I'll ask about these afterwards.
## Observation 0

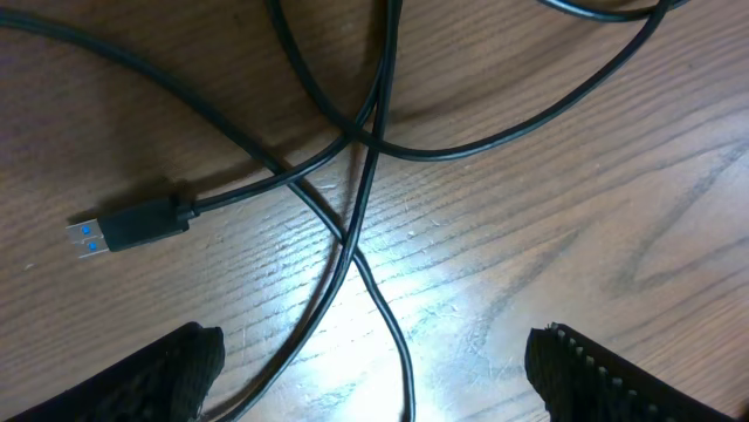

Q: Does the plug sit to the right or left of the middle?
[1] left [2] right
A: 1
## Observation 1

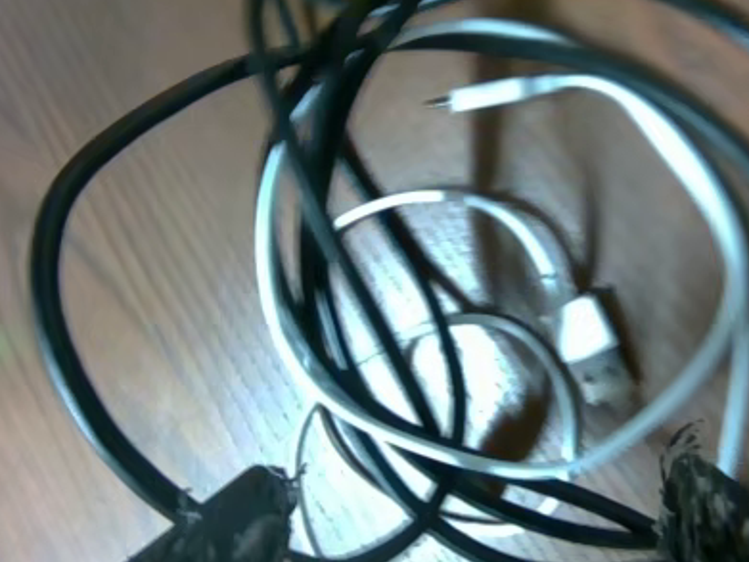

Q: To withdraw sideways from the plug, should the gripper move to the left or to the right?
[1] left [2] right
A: 1
